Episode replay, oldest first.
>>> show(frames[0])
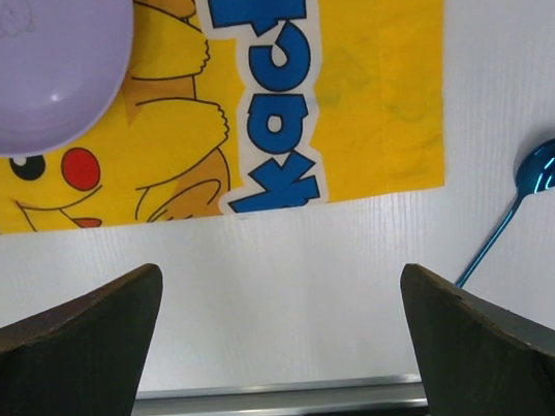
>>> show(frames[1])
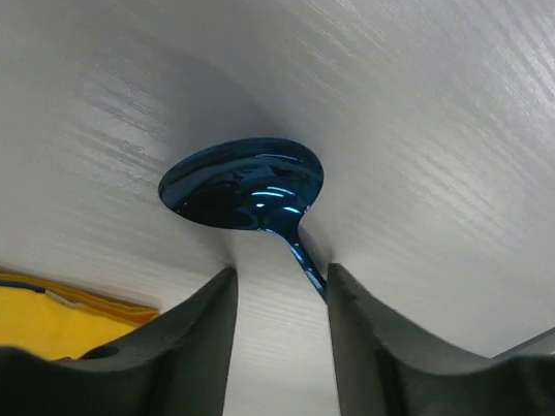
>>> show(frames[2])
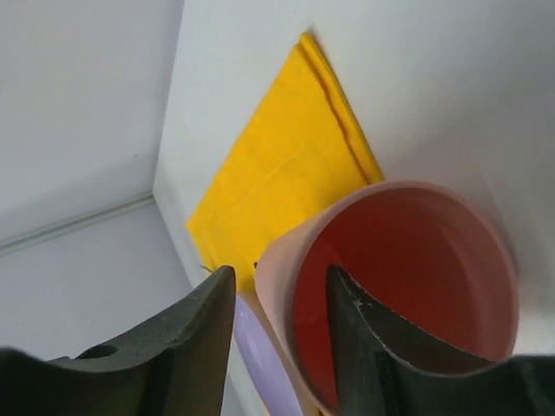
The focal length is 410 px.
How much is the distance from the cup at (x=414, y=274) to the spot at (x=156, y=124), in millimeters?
Around 541 mm, point to point.
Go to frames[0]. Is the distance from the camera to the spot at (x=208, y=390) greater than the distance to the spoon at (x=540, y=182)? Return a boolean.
true
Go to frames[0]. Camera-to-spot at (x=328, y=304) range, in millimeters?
It's roughly 358 mm from the lens.
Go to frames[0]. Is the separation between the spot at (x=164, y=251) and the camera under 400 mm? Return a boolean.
true
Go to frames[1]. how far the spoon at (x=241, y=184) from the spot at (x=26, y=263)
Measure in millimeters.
Best guess: 76 mm.
